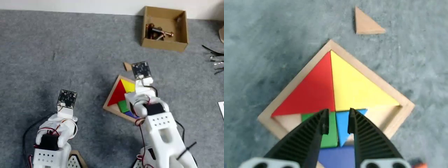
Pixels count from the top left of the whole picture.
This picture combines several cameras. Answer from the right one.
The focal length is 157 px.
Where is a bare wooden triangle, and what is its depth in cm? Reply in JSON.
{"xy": [365, 25], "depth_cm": 18.7}
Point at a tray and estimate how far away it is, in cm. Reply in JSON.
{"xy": [405, 104], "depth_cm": 17.0}
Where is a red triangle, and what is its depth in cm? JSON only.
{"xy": [311, 92], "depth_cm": 17.0}
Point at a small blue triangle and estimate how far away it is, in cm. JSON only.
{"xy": [342, 131], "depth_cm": 16.3}
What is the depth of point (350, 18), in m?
0.196
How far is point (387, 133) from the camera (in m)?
0.165
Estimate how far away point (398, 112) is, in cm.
16.9
